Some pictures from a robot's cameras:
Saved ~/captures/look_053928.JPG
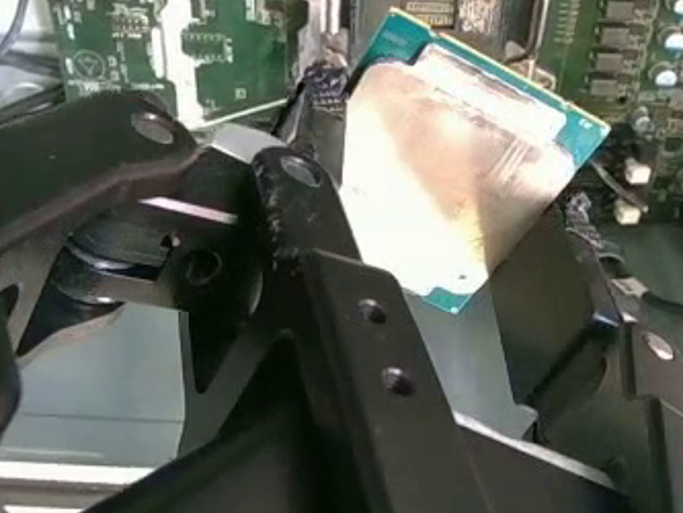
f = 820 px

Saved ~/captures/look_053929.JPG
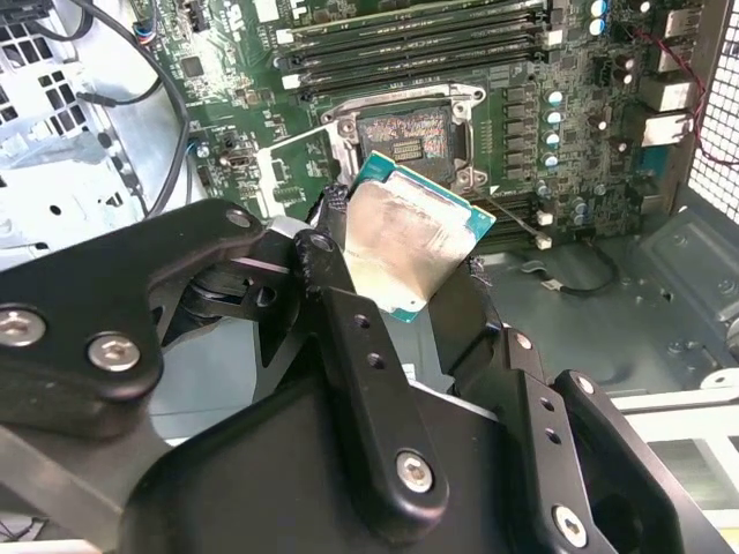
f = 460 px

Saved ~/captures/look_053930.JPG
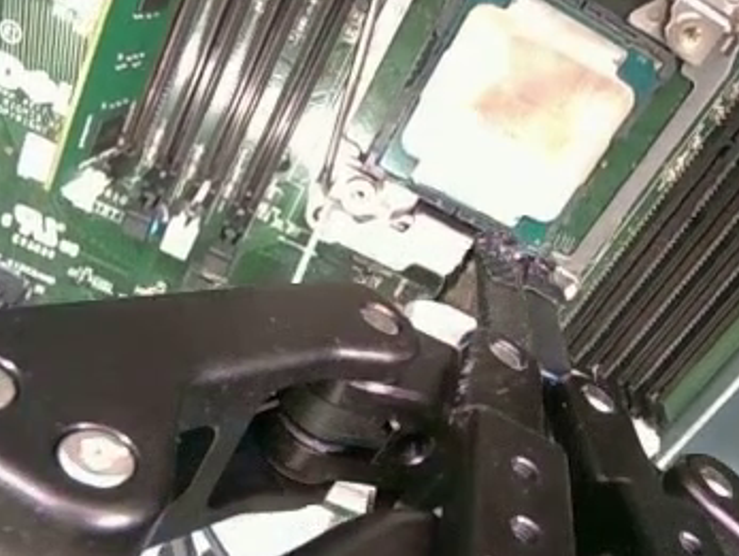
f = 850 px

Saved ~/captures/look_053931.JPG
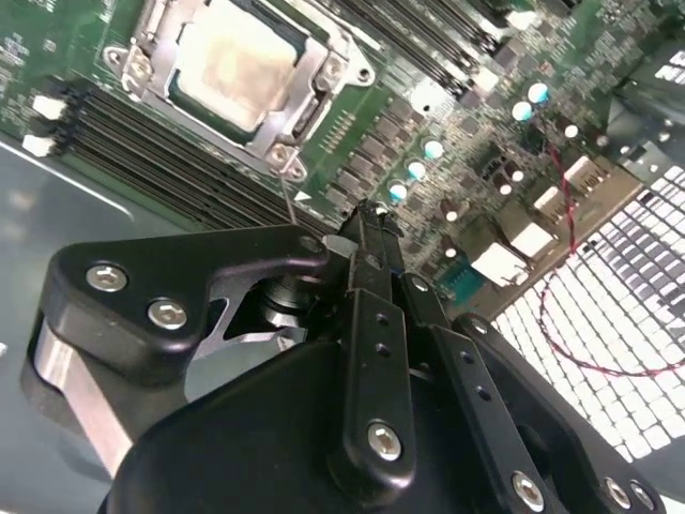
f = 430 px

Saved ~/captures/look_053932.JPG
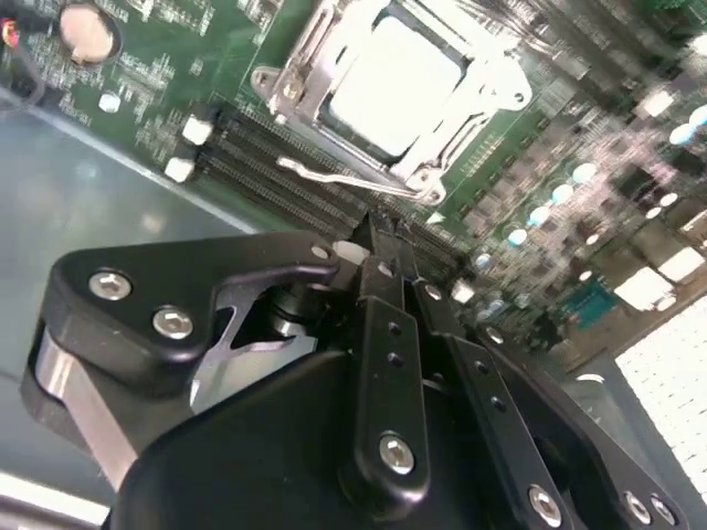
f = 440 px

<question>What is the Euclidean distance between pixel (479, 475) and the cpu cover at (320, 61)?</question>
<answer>Roughly 6.2 inches.</answer>
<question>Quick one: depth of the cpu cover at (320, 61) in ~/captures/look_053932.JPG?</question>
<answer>6.8 inches, roughly.</answer>
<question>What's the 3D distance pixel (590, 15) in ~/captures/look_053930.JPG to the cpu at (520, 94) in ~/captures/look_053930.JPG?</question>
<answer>Looks like 0.9 inches.</answer>
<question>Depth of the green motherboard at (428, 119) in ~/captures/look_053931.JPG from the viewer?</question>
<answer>Somewhere near 7.7 inches.</answer>
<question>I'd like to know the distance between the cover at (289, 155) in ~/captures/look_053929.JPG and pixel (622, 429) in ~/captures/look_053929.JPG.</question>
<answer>Estimated: 10.2 inches.</answer>
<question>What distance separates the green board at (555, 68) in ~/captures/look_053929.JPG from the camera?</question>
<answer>Depth: 10.6 inches.</answer>
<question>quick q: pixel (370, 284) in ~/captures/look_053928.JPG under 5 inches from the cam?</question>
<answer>yes</answer>
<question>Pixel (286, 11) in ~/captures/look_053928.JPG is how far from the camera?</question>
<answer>About 11.9 inches from the camera.</answer>
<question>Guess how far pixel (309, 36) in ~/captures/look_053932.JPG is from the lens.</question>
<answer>The depth is 6.7 inches.</answer>
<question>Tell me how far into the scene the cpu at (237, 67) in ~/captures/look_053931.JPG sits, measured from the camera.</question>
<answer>Depth: 7.0 inches.</answer>
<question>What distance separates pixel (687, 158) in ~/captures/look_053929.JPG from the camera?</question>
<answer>It's roughly 10.5 inches from the lens.</answer>
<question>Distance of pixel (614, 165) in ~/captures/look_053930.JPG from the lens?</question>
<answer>Depth: 8.0 inches.</answer>
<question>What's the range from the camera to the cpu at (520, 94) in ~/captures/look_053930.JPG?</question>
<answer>The depth is 7.5 inches.</answer>
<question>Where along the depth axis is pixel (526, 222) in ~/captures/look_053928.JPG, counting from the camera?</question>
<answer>Roughly 5.9 inches from the viewpoint.</answer>
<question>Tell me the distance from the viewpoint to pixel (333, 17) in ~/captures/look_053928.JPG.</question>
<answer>11.6 inches.</answer>
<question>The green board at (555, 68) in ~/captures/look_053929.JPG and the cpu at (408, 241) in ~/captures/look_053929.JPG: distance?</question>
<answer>Around 7.7 inches.</answer>
